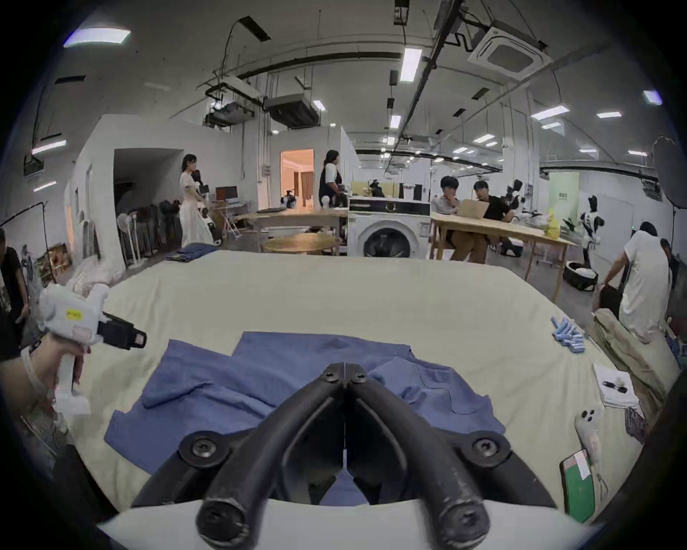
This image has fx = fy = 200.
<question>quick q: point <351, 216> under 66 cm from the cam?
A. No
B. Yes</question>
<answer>A. No</answer>
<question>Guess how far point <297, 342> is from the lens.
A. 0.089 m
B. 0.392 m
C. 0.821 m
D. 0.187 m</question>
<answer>B. 0.392 m</answer>
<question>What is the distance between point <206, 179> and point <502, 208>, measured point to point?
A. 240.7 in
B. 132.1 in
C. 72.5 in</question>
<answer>A. 240.7 in</answer>
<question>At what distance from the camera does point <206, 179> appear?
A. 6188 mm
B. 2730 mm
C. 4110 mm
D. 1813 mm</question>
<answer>C. 4110 mm</answer>
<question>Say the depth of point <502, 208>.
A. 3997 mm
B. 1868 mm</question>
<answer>B. 1868 mm</answer>
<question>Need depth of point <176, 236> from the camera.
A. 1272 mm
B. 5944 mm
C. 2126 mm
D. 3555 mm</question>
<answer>D. 3555 mm</answer>
